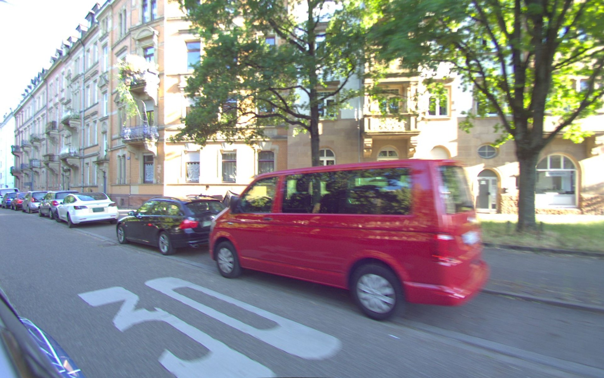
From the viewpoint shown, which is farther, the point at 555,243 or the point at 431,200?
the point at 555,243

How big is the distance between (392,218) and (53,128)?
45.8 m

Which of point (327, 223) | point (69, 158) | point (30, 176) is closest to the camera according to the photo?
point (327, 223)

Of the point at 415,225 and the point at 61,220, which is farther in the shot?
the point at 61,220

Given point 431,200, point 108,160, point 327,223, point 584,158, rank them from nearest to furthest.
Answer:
point 431,200 < point 327,223 < point 584,158 < point 108,160

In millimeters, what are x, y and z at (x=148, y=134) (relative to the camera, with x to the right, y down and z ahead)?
(-9813, -3402, 20630)

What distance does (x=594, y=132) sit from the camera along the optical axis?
11698 millimetres

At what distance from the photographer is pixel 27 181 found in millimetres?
51587

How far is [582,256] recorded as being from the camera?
651cm

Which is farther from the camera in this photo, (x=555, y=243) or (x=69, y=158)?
(x=69, y=158)

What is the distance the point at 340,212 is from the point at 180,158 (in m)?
19.2

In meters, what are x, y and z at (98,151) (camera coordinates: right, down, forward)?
(-17.34, -3.04, 27.38)

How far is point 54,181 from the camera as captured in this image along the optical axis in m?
39.1

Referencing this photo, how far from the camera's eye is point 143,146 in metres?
22.0

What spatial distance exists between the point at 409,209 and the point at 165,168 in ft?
66.9

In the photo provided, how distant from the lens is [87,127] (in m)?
30.7

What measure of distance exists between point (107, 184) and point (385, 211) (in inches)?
1088

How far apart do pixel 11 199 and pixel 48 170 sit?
15.1 metres

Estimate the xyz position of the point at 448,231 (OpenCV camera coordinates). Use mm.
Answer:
(1589, 448, 3297)

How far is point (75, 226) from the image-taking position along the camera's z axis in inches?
520

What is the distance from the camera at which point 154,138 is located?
69.6 ft

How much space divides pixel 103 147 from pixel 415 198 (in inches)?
1178

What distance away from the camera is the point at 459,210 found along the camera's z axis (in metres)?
3.47
